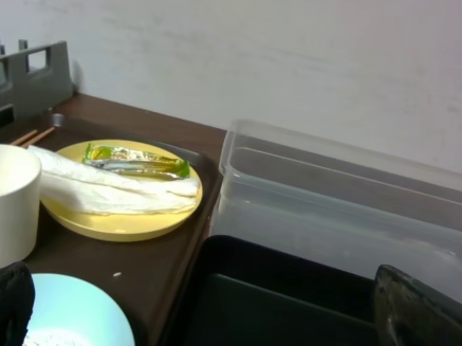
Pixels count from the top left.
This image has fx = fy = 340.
Query: TCP to the light blue bowl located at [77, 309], side/vertical/depth components?
(A) right 8.4 centimetres, then down 11.6 centimetres, then forward 10.3 centimetres
(B) left 8.4 centimetres, then up 11.6 centimetres, then forward 10.3 centimetres
(C) right 8.4 centimetres, then up 11.6 centimetres, then forward 10.3 centimetres
(D) left 8.4 centimetres, then down 11.6 centimetres, then forward 10.3 centimetres
Result: D
Query: How far forward along the gripper's pointing direction does the dark brown serving tray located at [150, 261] sit relative to the gripper's fingertips?
(A) 58.5 centimetres
(B) 26.8 centimetres
(C) 39.6 centimetres
(D) 18.1 centimetres
Result: D
Query: Based on this wrist cam shot, is the dark brown serving tray left of where the TCP is now?
(A) Yes
(B) No
Result: A
